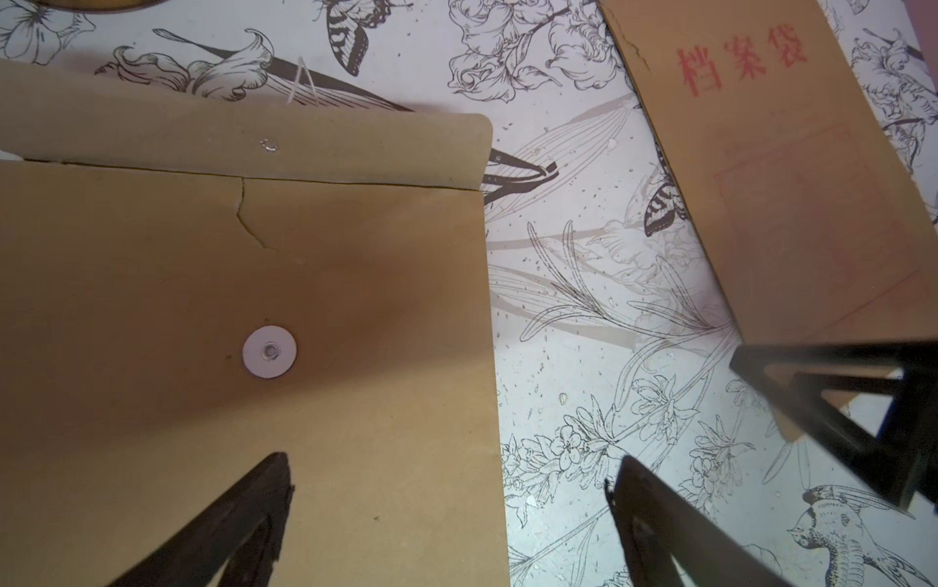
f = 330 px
Operator: Tell me whether the file bag seen at (x=355, y=284) is left or right of the end effector.
Robot: left
Operator: By how much, and which way, is the tear seen at (x=243, y=213) off to the side of the gripper in inches?
Robot: left by 4.4
Operator: Teleop check: in the wrist view, should I jog up or down to line up with the file bag seen at (x=355, y=284), and how far in inches?
Robot: up by 0.3
Operator: Along the approach vector, what's the offset from the TCP to the tear seen at (x=243, y=213) in inches? Number only.
Robot: 4.3
Operator: Would a 6 inches advance of the TCP along its approach vector fall short of the file bag seen at (x=355, y=284)? (Y/N)
Robot: N.
